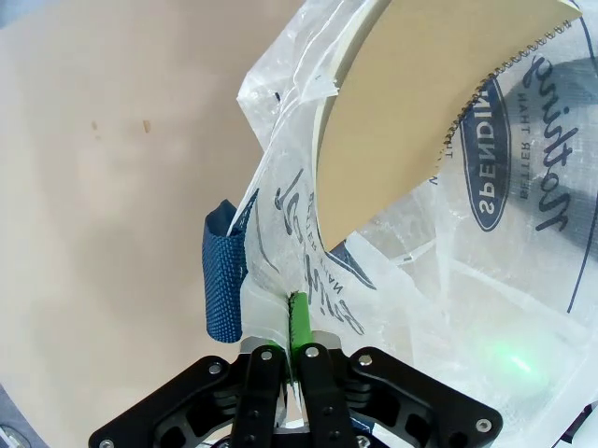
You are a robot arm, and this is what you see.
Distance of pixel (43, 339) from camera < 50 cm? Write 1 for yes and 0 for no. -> 1
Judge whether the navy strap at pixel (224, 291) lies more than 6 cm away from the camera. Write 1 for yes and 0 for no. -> 1
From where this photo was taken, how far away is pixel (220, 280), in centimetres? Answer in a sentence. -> The estimated depth of pixel (220, 280) from the camera is 12.9 cm.
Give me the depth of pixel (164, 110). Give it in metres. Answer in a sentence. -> The camera sees pixel (164, 110) at a depth of 0.296 m.
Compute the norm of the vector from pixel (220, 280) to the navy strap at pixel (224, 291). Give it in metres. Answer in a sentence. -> The actual distance between pixel (220, 280) and the navy strap at pixel (224, 291) is close to 0.005 m.
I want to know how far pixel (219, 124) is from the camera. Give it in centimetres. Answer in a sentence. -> Pixel (219, 124) sits 31.2 cm from the camera.
